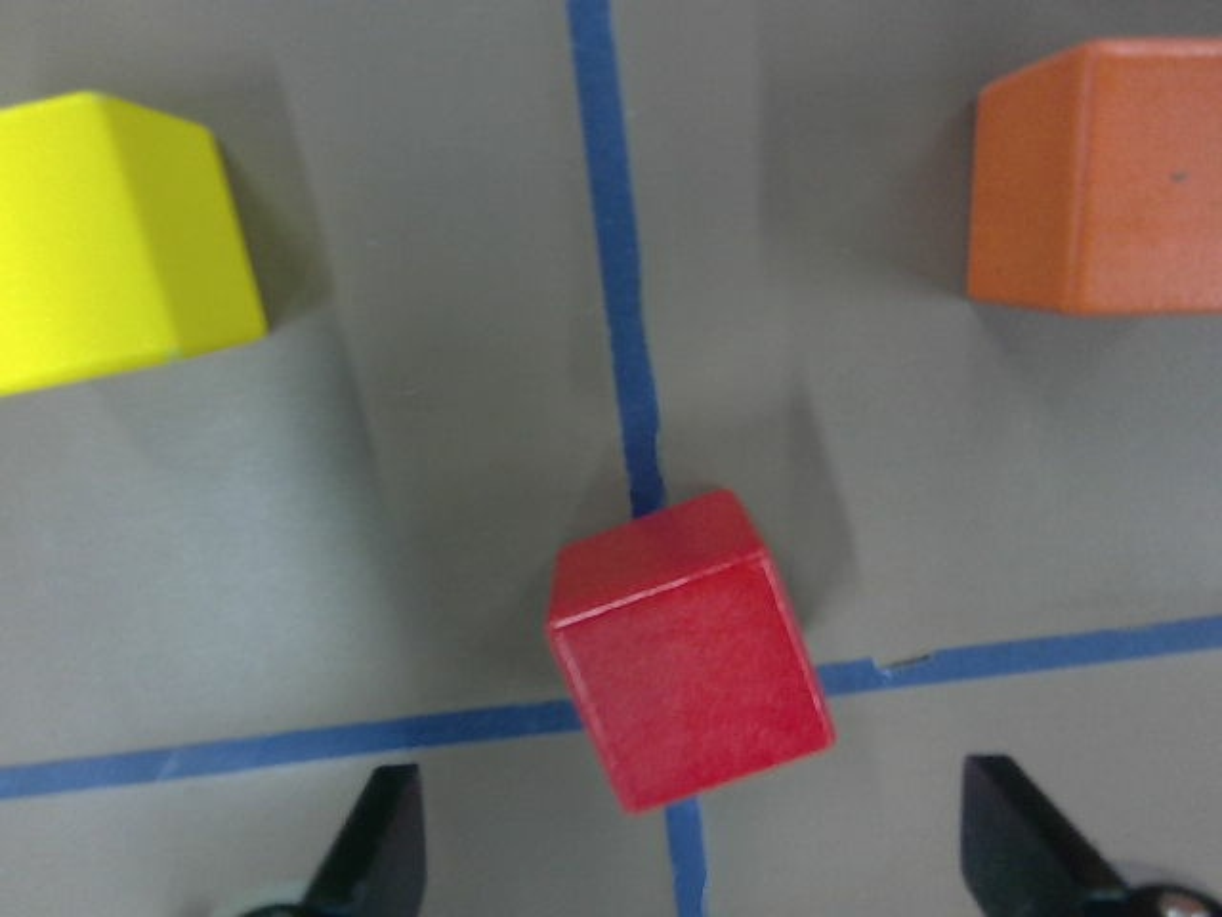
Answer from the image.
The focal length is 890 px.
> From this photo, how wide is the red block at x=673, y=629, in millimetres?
50
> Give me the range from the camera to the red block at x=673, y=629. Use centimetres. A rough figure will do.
19
